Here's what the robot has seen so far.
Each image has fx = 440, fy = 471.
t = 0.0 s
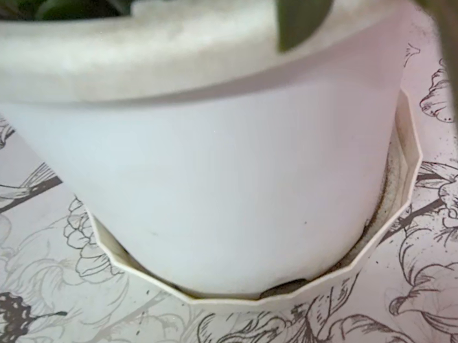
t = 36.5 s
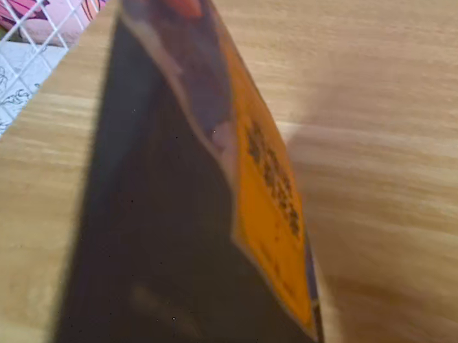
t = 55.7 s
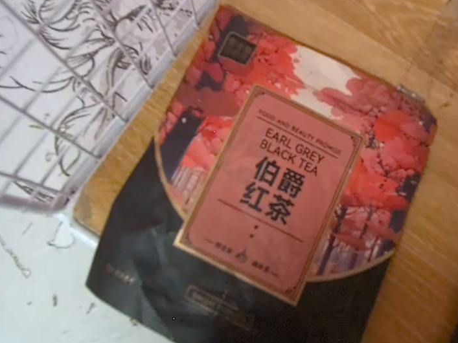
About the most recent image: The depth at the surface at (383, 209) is 12.5 cm.
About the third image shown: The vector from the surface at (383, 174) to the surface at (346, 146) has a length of 1.4 cm.
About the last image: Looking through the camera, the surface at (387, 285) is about 12.5 cm away.
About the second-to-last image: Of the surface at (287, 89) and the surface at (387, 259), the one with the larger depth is the surface at (287, 89).
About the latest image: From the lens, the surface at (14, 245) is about 15.4 cm away.
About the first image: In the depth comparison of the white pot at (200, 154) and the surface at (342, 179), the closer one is the white pot at (200, 154).
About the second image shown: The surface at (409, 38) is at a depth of 17.0 cm.
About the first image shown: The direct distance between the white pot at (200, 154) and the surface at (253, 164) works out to 1.4 cm.
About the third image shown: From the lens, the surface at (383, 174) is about 12.7 cm away.
